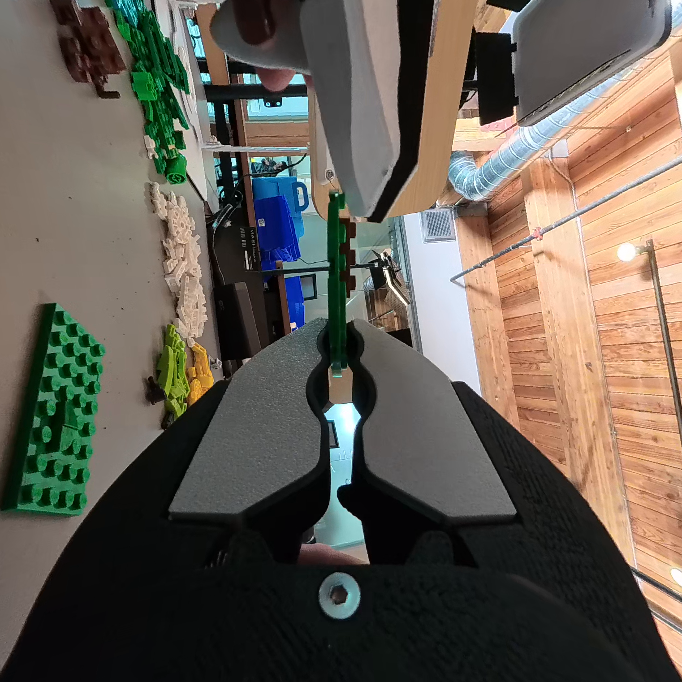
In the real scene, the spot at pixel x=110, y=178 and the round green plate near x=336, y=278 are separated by 6 inches, point to point.
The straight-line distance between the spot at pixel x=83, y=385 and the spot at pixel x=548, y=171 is 147 inches.
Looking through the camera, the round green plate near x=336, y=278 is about 4 inches away.
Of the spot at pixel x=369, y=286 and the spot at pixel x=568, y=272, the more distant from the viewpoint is the spot at pixel x=369, y=286.
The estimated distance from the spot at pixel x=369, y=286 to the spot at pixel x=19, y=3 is 162 inches.
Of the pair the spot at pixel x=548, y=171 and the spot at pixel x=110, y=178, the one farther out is the spot at pixel x=548, y=171.
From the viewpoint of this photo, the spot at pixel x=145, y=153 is 10 inches away.
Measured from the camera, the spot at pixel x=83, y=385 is 5 inches away.
